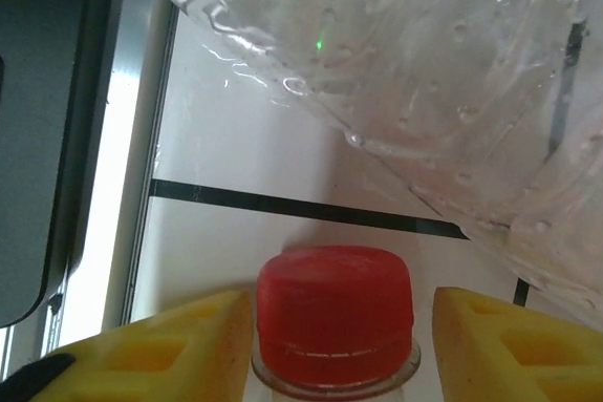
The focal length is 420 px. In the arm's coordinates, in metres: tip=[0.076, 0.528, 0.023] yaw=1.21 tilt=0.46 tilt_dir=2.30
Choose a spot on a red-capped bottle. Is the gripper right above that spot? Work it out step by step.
Red-capped bottle: at (335, 293)
Where the gripper would land: (341, 308)
Error right in the image ≈ -0.005 m
Error up in the image ≈ 0.011 m
Image right, in the arm's axes = (cos(yaw), sin(yaw)) = (cos(1.21), sin(1.21)) = (0.353, 0.936)
Image up, in the arm's axes = (-sin(yaw), cos(yaw)) = (-0.936, 0.353)
Move = error right × image right + error up × image up = -0.005 × (0.353, 0.936) + 0.011 × (-0.936, 0.353) = (-0.012, -0.001) m
Goal = tip + move = (0.076, 0.528) + (-0.012, -0.001) = (0.064, 0.527) m
Distance to move = √((-0.012)² + (-0.001)²) = 0.012 m
Lined up (within 0.02 m)? 0.012 < 0.02, so yes
